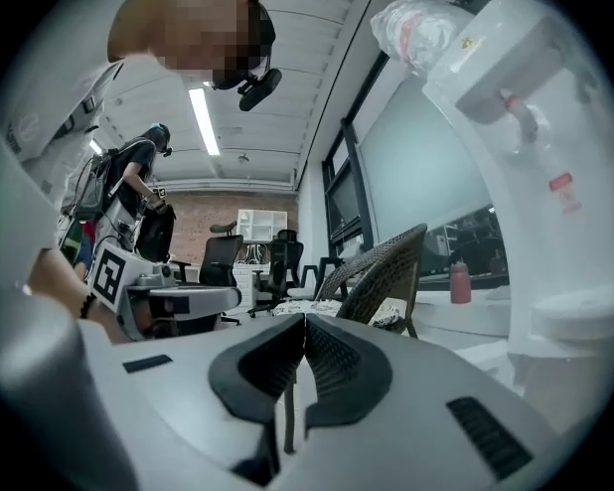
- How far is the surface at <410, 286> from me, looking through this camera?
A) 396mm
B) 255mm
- A) 396mm
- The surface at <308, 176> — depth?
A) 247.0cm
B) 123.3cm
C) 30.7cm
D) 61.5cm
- A) 247.0cm
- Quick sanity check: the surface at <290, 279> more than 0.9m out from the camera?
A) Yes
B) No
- A) Yes
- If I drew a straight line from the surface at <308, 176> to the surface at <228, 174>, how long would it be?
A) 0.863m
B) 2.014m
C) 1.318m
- B) 2.014m
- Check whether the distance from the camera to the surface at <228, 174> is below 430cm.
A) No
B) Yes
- B) Yes
